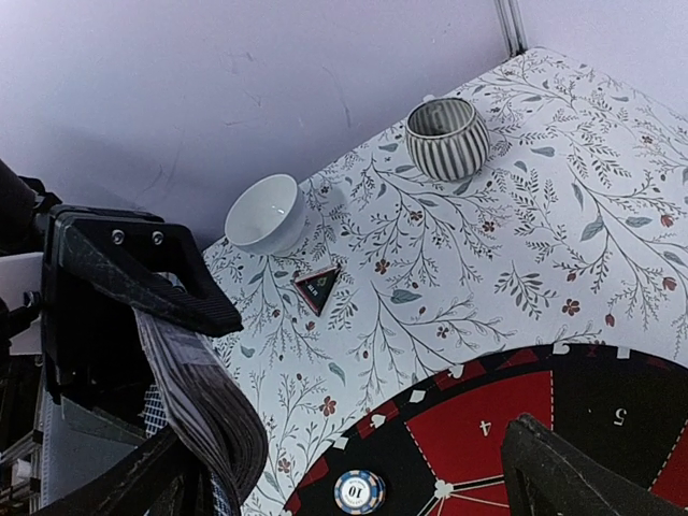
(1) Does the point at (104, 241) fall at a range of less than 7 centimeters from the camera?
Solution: nope
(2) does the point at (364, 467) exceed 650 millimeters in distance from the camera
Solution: nope
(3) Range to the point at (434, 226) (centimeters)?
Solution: 40.7 centimeters
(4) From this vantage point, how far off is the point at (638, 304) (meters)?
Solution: 0.253 meters
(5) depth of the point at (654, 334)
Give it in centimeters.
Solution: 23.2 centimeters
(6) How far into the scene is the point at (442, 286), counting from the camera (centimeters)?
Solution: 36.1 centimeters
